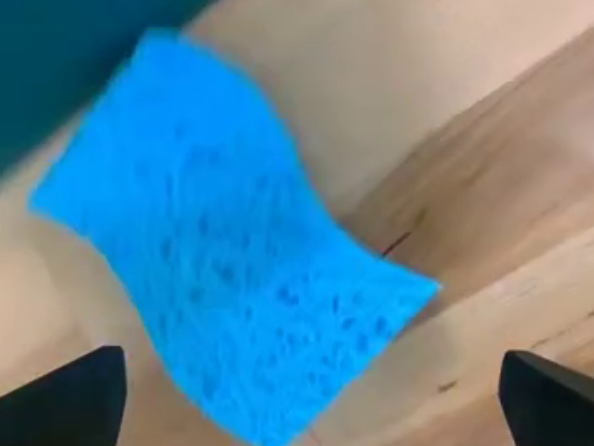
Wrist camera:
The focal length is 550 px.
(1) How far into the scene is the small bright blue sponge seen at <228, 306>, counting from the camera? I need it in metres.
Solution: 0.152
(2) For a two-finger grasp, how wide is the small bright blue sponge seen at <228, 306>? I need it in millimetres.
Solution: 61
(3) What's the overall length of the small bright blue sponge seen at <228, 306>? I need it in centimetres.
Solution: 10.6
